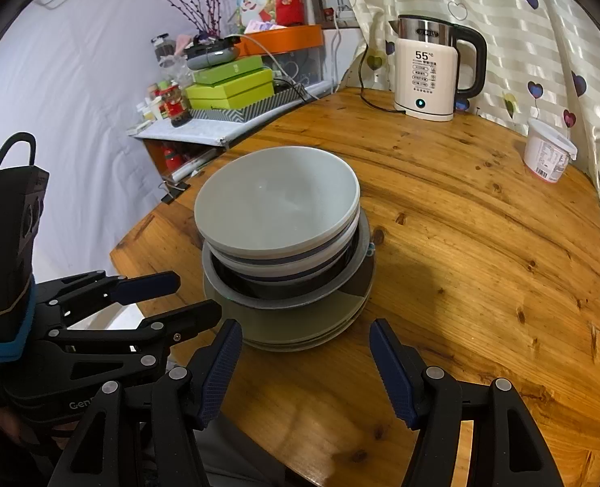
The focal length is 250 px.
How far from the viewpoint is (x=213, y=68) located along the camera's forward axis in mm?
488

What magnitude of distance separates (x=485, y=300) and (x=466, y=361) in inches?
2.53

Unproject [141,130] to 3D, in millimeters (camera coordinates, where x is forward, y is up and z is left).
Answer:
(790, 473, 643)

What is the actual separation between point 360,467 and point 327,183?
0.206 meters

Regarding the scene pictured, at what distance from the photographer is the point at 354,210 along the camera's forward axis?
139mm

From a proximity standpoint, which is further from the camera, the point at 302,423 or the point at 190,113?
the point at 190,113

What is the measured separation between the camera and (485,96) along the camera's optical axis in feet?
1.357

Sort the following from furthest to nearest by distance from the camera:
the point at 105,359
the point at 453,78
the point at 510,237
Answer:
the point at 453,78
the point at 510,237
the point at 105,359

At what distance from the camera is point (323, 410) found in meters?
0.151

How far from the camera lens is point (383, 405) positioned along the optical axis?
145 millimetres

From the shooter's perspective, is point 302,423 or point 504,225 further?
point 504,225

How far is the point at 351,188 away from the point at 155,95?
1.097m

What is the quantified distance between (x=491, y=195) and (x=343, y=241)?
276mm

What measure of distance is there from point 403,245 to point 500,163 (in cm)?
29.8

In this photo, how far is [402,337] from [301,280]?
10.2cm

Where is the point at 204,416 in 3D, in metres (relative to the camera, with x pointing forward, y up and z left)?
(0.060, -0.054, 0.031)

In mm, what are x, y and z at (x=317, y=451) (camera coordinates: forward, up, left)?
(130, -146, -12)

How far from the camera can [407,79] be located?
0.402m

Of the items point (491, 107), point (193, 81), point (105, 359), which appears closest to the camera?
point (105, 359)

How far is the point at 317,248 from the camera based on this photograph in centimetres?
13.3

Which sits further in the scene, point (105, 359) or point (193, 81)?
point (193, 81)

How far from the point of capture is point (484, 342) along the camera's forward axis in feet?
0.511

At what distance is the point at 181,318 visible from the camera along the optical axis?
125 mm
